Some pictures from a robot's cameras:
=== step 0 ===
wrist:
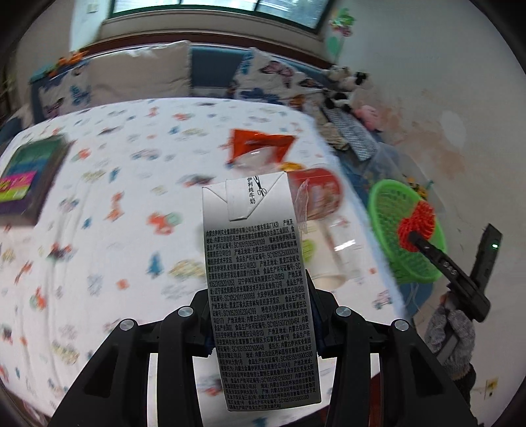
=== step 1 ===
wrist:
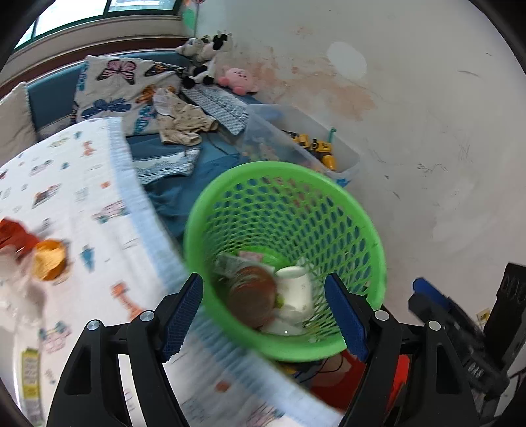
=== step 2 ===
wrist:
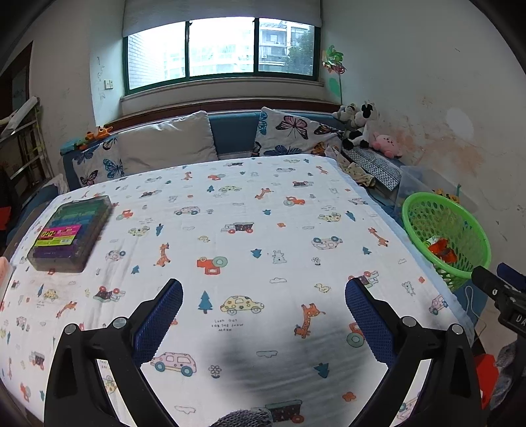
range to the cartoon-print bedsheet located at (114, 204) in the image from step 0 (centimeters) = 24
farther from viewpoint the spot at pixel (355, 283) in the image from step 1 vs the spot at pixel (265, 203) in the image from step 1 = spot at pixel (265, 203) in the image from step 1
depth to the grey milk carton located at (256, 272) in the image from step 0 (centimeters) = 8
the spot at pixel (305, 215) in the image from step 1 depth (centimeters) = 37
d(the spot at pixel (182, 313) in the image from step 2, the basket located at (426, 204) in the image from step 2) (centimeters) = 59
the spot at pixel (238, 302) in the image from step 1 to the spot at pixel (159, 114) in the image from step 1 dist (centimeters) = 91
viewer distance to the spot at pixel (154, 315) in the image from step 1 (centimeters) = 7
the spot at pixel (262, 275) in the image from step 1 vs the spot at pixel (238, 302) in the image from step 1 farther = spot at pixel (262, 275) in the image from step 1
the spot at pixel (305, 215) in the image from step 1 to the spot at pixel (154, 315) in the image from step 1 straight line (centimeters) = 33
